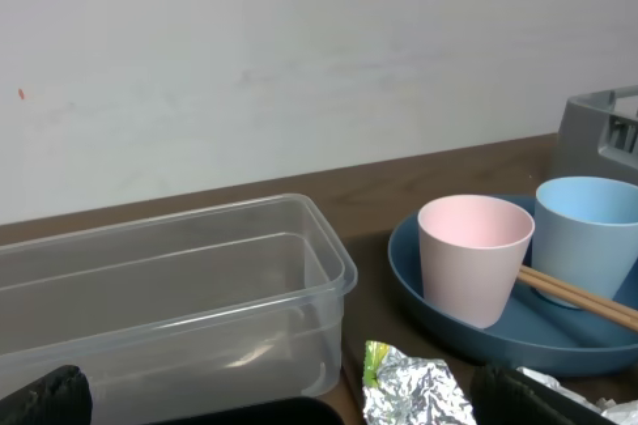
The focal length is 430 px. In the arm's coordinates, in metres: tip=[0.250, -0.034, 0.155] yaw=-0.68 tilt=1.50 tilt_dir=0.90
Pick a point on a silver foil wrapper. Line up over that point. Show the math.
Silver foil wrapper: at (419, 407)
Where the gripper would land: below the image
Error right in the image ≈ 0.070 m
Error up in the image ≈ 0.095 m
Image right, in the arm's axes = (cos(yaw), sin(yaw)) = (cos(-0.68), sin(-0.68)) = (0.778, -0.629)
Image up, in the arm's axes = (-sin(yaw), cos(yaw)) = (0.629, 0.778)
Move = error right * image right + error up * image up = 0.070 * (0.778, -0.629) + 0.095 * (0.629, 0.778) = (0.114, 0.030) m
Goal = tip + move = (0.250, -0.034) + (0.114, 0.030) = (0.364, -0.004) m
Length of the move = sqrt(0.114^2 + 0.030^2) = 0.118 m
Already lined up (within 0.02 m)? 0.118 >= 0.02, so no
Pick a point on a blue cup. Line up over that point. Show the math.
Blue cup: at (575, 202)
Where the gripper would land: below the image
Error right in the image ≈ 0.227 m
Error up in the image ≈ 0.235 m
Image right, in the arm's axes = (cos(yaw), sin(yaw)) = (cos(-0.68), sin(-0.68)) = (0.778, -0.629)
Image up, in the arm's axes = (-sin(yaw), cos(yaw)) = (0.629, 0.778)
Move = error right * image right + error up * image up = 0.227 * (0.778, -0.629) + 0.235 * (0.629, 0.778) = (0.324, 0.040) m
Goal = tip + move = (0.250, -0.034) + (0.324, 0.040) = (0.574, 0.006) m
Length of the move = sqrt(0.324^2 + 0.040^2) = 0.326 m
Already lined up (within 0.02 m)? 0.326 >= 0.02, so no
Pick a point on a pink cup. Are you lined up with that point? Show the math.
Pink cup: at (476, 228)
Where the gripper would land: below the image
Error right in the image ≈ 0.142 m
Error up in the image ≈ 0.214 m
Image right, in the arm's axes = (cos(yaw), sin(yaw)) = (cos(-0.68), sin(-0.68)) = (0.778, -0.629)
Image up, in the arm's axes = (-sin(yaw), cos(yaw)) = (0.629, 0.778)
Move = error right * image right + error up * image up = 0.142 * (0.778, -0.629) + 0.214 * (0.629, 0.778) = (0.245, 0.077) m
Goal = tip + move = (0.250, -0.034) + (0.245, 0.077) = (0.495, 0.043) m
Length of the move = sqrt(0.245^2 + 0.077^2) = 0.257 m
Lined up (within 0.02 m)? 0.257 >= 0.02, so no
